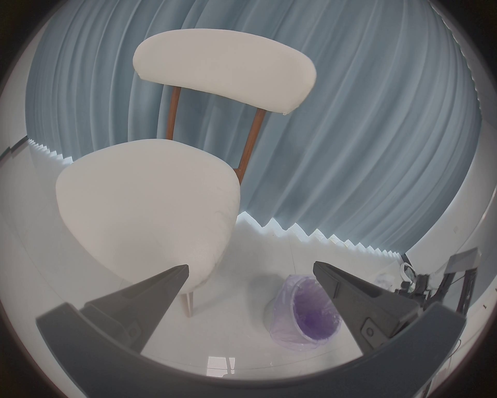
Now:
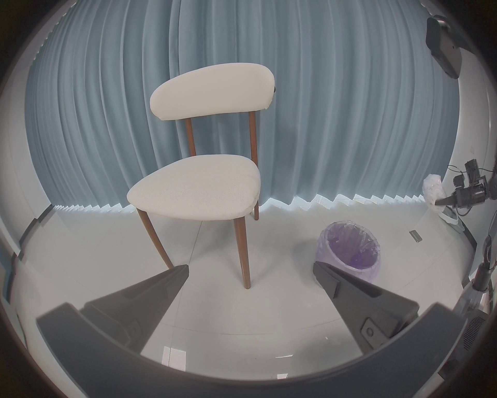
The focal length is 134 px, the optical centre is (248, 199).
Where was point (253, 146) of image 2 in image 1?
[246, 151]
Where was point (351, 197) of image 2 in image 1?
[327, 236]
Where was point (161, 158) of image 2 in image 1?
[134, 129]
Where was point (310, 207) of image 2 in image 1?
[284, 235]
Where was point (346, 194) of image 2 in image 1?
[324, 231]
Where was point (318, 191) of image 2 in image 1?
[297, 221]
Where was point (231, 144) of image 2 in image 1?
[220, 139]
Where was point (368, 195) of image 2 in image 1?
[344, 238]
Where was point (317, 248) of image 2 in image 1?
[279, 302]
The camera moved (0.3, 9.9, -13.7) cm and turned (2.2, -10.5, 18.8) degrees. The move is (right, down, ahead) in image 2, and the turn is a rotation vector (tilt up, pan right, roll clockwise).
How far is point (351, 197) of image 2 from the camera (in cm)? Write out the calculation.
In image 1: (327, 236)
Lens distortion: too large to triangulate
Estimated depth ≈ 93.7 cm
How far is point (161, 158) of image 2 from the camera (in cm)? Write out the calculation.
In image 1: (134, 129)
Lens distortion: too large to triangulate
Estimated depth ≈ 71.0 cm
